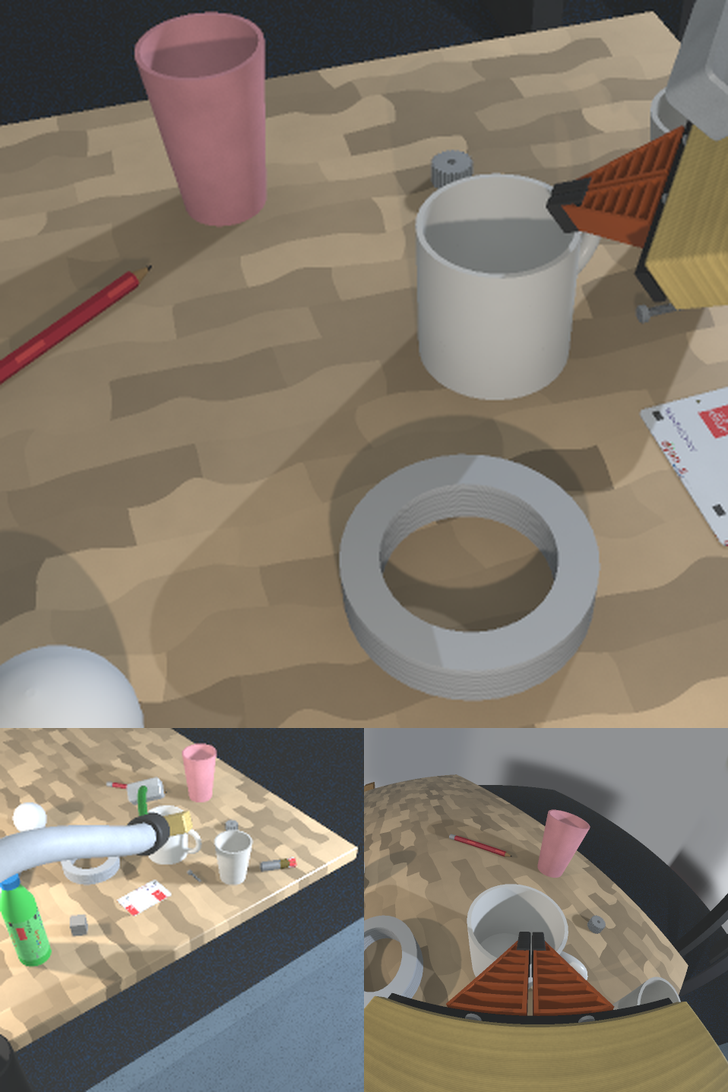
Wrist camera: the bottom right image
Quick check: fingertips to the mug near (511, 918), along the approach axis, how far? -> Around 3.3in forward.
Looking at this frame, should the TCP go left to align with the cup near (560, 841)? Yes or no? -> no
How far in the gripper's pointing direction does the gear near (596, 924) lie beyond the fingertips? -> It's 5.2in.
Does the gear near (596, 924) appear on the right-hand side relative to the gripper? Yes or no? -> yes
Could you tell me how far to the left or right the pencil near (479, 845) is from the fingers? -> Close to 4.0in to the left.
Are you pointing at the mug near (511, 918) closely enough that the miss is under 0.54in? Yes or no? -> no
